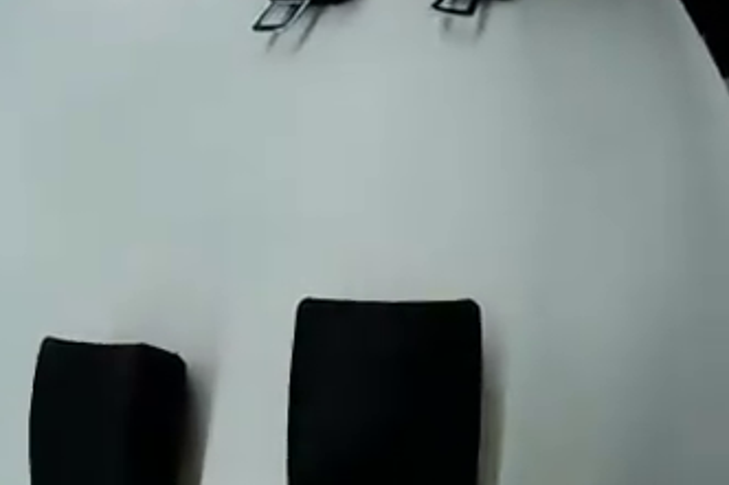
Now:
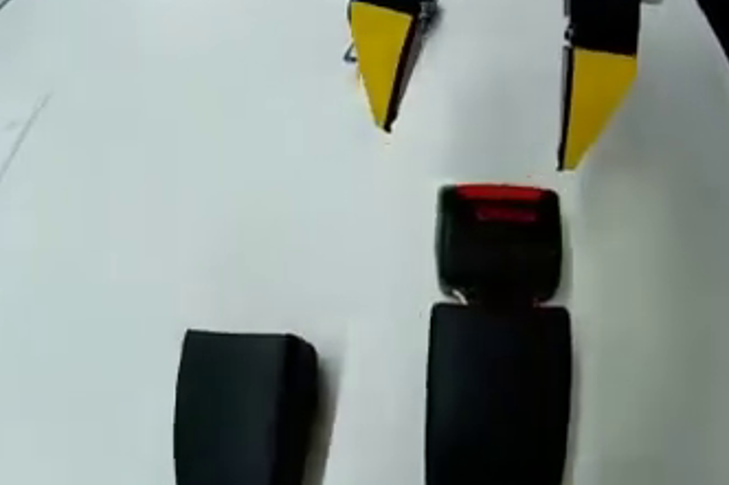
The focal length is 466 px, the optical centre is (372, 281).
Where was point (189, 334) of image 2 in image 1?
[46, 343]
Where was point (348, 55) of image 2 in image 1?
[260, 24]
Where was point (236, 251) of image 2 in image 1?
[118, 248]
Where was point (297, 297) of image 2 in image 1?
[175, 301]
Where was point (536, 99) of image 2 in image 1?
[469, 75]
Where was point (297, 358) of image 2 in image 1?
[153, 372]
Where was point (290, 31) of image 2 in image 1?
[210, 12]
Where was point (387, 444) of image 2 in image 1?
[266, 479]
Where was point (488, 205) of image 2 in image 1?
moved
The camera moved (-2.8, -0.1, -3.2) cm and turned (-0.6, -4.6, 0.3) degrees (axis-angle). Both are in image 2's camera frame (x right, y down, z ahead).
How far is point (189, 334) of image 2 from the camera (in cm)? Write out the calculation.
Match in image 1: (46, 343)
Lens distortion: too large to triangulate
Estimated depth: about 16.8 cm
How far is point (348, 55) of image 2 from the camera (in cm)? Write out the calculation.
Match in image 1: (260, 24)
Lens distortion: too large to triangulate
Estimated depth: about 26.0 cm
